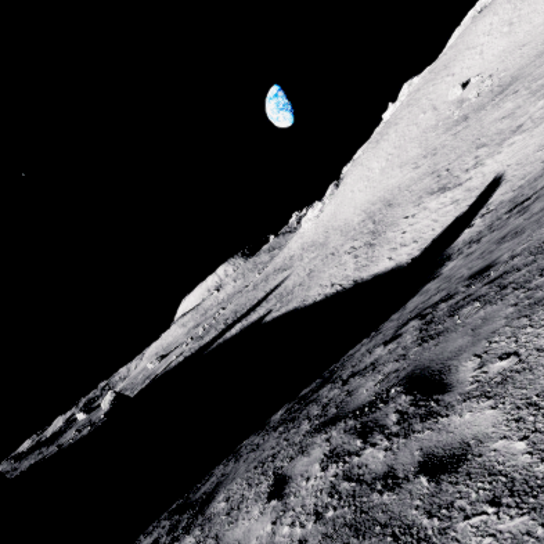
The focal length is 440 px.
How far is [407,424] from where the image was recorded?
370 centimetres

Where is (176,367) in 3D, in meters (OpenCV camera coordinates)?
(-16.52, 16.90, 76.40)

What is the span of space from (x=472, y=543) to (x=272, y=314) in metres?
54.9

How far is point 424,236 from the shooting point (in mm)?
34922

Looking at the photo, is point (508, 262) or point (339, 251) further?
point (339, 251)

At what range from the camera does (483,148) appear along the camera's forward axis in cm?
3921

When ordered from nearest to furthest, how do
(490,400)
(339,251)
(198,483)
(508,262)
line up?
(490,400) < (508,262) < (198,483) < (339,251)

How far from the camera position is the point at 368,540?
262 cm

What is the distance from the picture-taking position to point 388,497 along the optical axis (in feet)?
9.52

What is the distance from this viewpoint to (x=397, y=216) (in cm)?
4590

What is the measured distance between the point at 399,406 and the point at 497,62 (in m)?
68.2

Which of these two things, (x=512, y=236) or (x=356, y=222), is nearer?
(x=512, y=236)

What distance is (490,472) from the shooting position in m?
2.41

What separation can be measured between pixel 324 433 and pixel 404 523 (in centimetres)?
259

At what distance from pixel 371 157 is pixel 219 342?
42.3 metres

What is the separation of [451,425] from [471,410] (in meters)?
0.18

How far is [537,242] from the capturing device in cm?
628

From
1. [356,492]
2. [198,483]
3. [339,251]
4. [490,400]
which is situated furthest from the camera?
[339,251]

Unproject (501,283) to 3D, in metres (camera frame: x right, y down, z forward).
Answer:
(2.99, 0.16, 5.68)

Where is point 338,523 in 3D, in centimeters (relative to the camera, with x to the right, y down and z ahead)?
(49, 183, 304)

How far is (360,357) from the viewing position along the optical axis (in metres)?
9.04

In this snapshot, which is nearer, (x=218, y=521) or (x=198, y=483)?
(x=218, y=521)

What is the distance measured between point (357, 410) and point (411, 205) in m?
42.7
